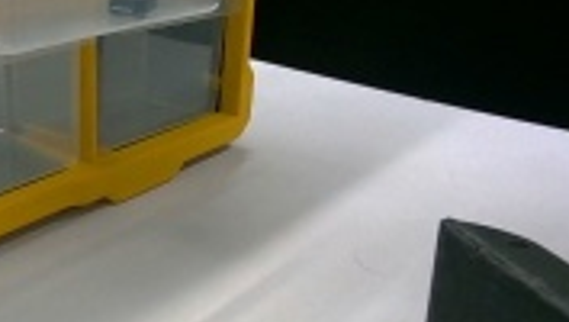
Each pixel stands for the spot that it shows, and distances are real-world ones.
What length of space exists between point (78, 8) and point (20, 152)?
0.429ft

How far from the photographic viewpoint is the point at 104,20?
0.778 ft

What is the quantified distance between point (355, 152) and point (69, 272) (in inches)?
9.20

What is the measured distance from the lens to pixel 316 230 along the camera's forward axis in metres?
0.38

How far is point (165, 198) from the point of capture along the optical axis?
0.39 metres

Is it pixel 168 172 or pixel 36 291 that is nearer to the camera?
pixel 36 291

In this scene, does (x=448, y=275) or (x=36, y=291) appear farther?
(x=36, y=291)

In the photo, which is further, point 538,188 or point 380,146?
point 380,146

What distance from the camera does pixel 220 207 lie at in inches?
15.40

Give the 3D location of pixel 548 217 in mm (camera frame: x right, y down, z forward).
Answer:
(145, 33, 428)

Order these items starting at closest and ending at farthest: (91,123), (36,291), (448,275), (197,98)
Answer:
(448,275)
(36,291)
(91,123)
(197,98)

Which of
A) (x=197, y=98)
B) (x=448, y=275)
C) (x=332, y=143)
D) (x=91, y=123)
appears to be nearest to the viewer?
(x=448, y=275)

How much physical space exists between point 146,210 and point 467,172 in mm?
216

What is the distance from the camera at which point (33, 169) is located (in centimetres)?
33.9

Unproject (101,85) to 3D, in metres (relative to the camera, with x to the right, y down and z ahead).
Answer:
(-0.098, -0.041, 0.366)

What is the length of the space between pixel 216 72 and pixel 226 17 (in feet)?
0.11

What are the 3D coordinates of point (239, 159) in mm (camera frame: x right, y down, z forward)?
(-30, -1, 457)

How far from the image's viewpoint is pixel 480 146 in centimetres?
52.3

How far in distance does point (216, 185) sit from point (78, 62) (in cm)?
11.5

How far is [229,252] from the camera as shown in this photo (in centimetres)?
34.9

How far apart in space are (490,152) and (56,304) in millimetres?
330

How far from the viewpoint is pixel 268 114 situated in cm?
54.1

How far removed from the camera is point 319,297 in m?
0.32
